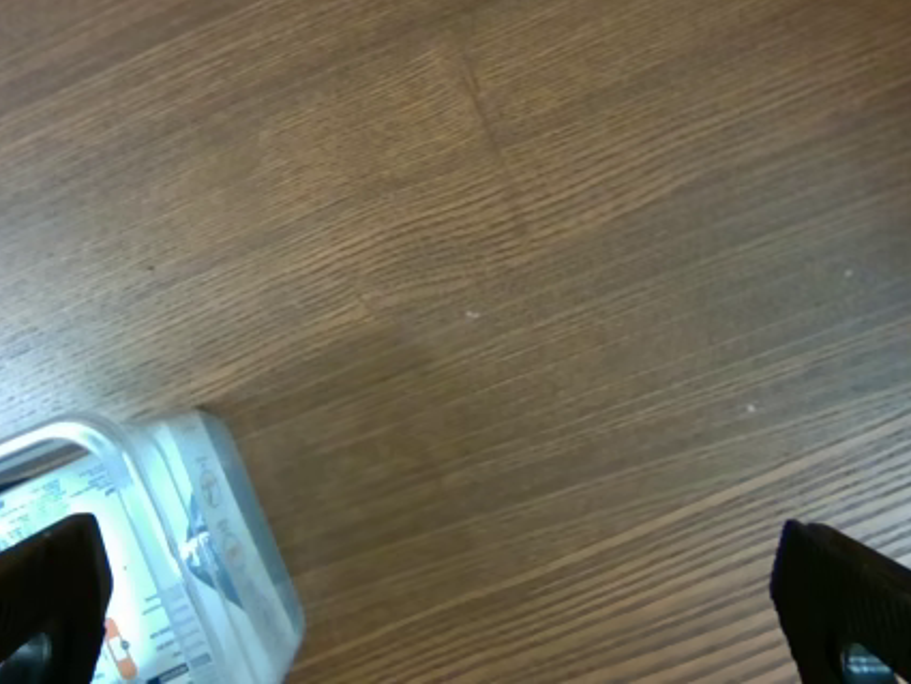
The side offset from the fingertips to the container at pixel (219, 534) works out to 9.2 cm left.
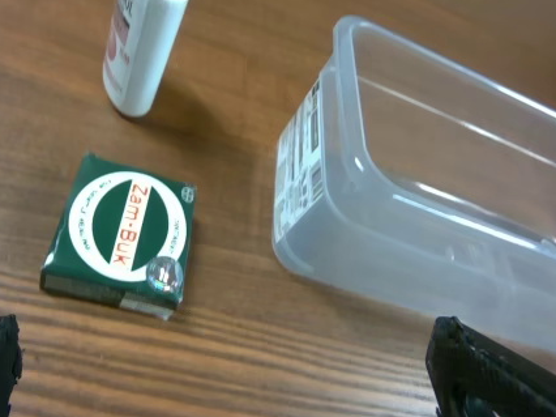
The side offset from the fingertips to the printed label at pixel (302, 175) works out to 4.2 cm right.
